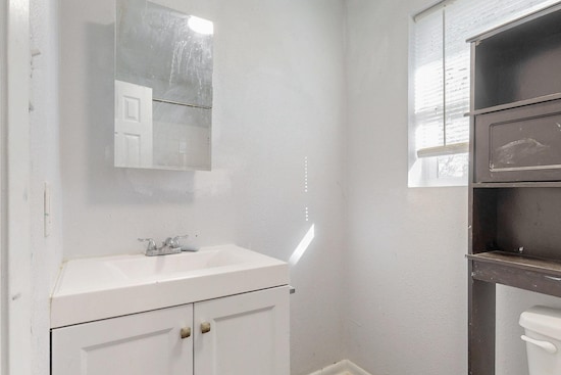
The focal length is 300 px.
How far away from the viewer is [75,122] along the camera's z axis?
1.26 meters

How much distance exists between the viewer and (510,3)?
1.23 m

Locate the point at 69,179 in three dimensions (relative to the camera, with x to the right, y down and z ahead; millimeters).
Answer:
(-848, -32, 1249)

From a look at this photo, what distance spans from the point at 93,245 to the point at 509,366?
5.81 feet

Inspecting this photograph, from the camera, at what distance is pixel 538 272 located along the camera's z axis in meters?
0.91

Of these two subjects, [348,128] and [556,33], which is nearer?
[556,33]

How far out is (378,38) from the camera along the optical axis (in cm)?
175

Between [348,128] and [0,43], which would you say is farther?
[348,128]

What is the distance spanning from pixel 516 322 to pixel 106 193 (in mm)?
1756

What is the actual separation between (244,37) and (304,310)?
1.59 meters

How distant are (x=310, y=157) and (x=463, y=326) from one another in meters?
1.17

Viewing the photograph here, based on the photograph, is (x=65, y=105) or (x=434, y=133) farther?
(x=434, y=133)

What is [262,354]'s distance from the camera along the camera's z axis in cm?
110

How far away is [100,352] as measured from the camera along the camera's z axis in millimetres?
853

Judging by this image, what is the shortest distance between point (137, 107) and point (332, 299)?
5.06ft

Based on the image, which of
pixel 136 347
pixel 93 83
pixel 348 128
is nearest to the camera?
pixel 136 347

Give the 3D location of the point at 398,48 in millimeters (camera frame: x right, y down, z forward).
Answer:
(647, -758, 1638)

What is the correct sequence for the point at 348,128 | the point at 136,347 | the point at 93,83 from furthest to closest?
the point at 348,128 > the point at 93,83 > the point at 136,347

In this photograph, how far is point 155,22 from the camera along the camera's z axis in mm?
1361

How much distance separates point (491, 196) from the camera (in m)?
1.18

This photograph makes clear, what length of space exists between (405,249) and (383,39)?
1.19 meters

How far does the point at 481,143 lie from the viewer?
3.52 ft

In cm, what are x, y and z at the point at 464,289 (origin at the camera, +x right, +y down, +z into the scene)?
(82, 46, 130)
